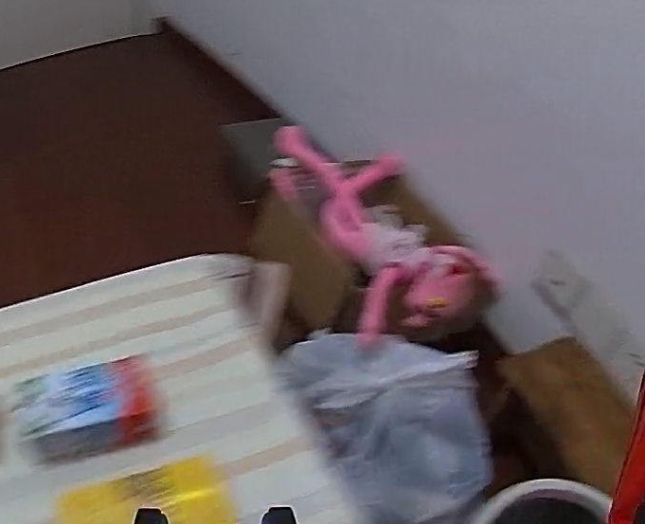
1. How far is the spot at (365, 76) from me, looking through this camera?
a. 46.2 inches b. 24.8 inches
a
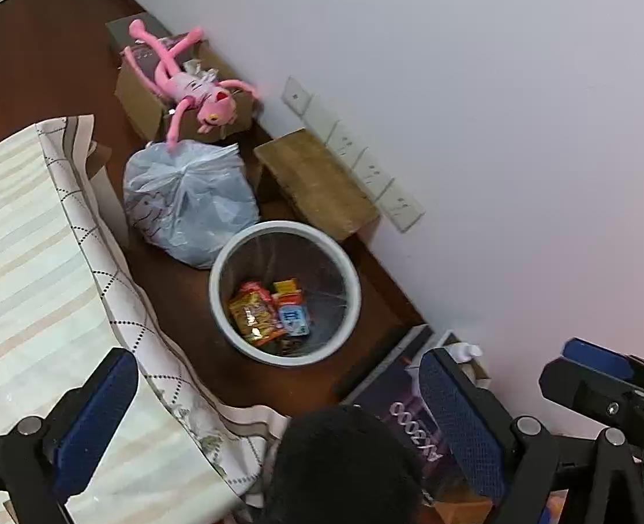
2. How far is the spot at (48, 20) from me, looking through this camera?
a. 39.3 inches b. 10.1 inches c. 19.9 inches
a
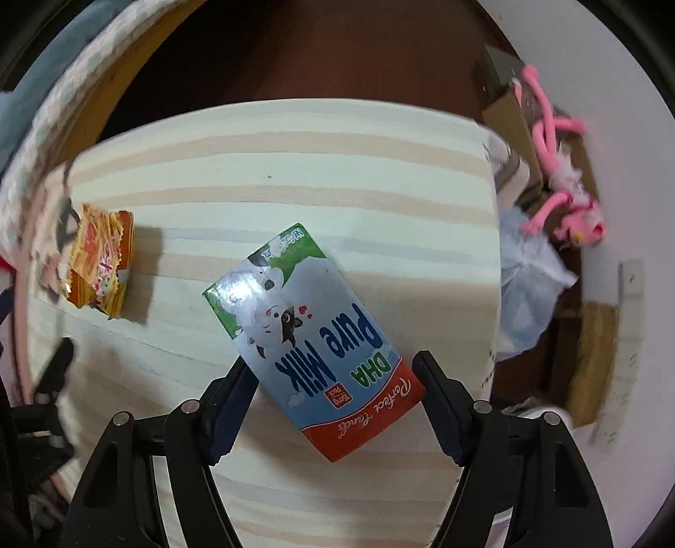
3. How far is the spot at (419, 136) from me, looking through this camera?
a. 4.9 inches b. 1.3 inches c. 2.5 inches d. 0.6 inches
a
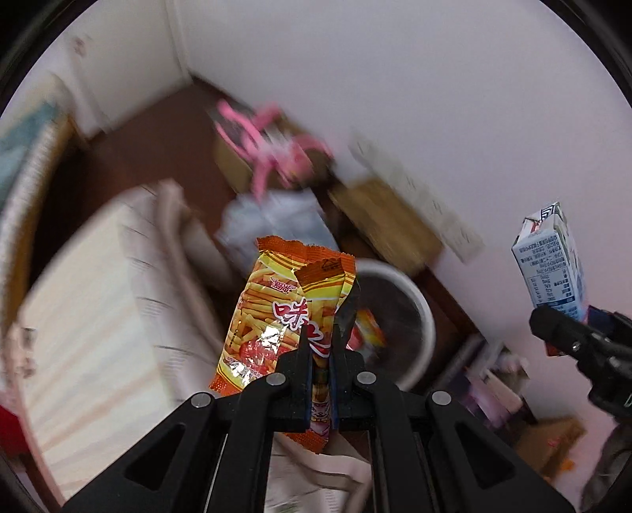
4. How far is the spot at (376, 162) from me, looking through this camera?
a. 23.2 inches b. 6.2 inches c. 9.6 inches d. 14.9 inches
a
